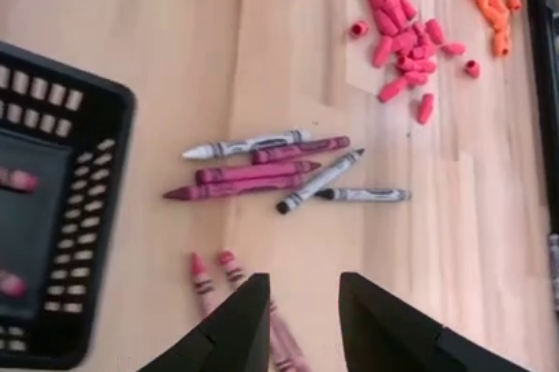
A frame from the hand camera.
### From the camera's perspective, if the gripper moves sideways to knock the silvery-grey crayon near 344,162 aside, is the gripper side closest to the silvery-grey crayon near 344,162 its right or left?
right

### In the camera image, which way should you not move to go from the silvery-grey crayon near 344,162 toward the pinkish-red crayon near 235,173, left or right?
right

